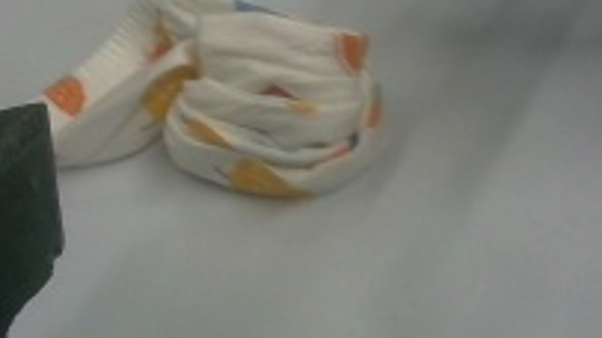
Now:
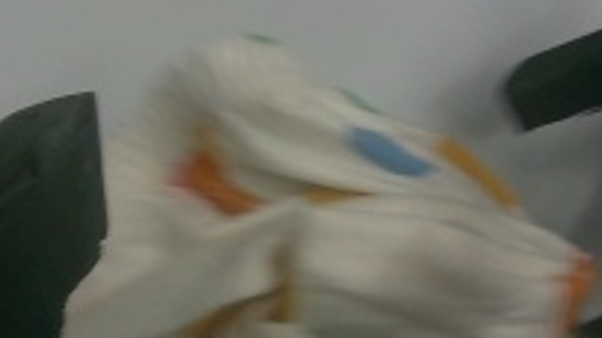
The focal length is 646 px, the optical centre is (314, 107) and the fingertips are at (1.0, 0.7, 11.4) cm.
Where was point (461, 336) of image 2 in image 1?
[283, 63]
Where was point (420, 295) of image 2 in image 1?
[257, 43]
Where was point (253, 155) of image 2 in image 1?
[185, 27]
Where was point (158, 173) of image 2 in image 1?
[135, 58]
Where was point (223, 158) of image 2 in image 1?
[170, 35]
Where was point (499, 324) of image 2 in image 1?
[303, 56]
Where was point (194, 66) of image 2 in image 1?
out of view
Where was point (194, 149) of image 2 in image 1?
[155, 40]
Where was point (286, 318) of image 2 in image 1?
[198, 76]
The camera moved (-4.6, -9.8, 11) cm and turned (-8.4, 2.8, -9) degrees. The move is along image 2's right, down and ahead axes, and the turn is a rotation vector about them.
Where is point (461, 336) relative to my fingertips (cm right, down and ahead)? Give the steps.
In image 1: (283, 63)
Lens distortion: small
Without the rotation = (283, 63) rotated by (8.4, -2.8, 9) degrees = (265, -41)
Disparity in y = -41 - 336 = -377 px
Pixels from centre = -41 - 107 = -148 px
Depth = (focal length * move down - pixels from centre * move ahead) / disparity = (646 * (-9.8) - (-148) * 11) / (-377) = (-6330.8 - (-1628)) / (-377) = -4702.8 / (-377) = 12.5 cm
Right of the camera = (x - centre x) * depth / focal length = (461 - 314) * 12.5 / 646 = 2.8 cm
Down from the camera = (y - centre y) * depth / focal length = (336 - 107) * 12.5 / 646 = 4.4 cm
Offset = (right, down, depth) - fingertips = (2.8, 4.4, 12.5) - (1.0, 0.7, 11.4) = (1.8, 3.7, 1.1) cm
Is that point where the fingertips would close? no
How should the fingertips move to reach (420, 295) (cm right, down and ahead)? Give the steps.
In image 1: (257, 43)
Lens distortion: small
Without the rotation = (257, 43) rotated by (8.4, -2.8, 9) degrees = (242, -66)
Disparity in y = -66 - 295 = -361 px
Pixels from centre = -66 - 107 = -173 px
Depth = (focal length * move down - pixels from centre * move ahead) / disparity = (646 * (-9.8) - (-173) * 11) / (-361) = (-6330.8 - (-1903)) / (-361) = -4427.8 / (-361) = 12.3 cm
Right of the camera = (x - centre x) * depth / focal length = (420 - 314) * 12.3 / 646 = 2.0 cm
Down from the camera = (y - centre y) * depth / focal length = (295 - 107) * 12.3 / 646 = 3.6 cm
Offset = (right, down, depth) - fingertips = (2.0, 3.6, 12.3) - (1.0, 0.7, 11.4) = (1.0, 2.9, 0.9) cm
Is that point where the fingertips would close? no
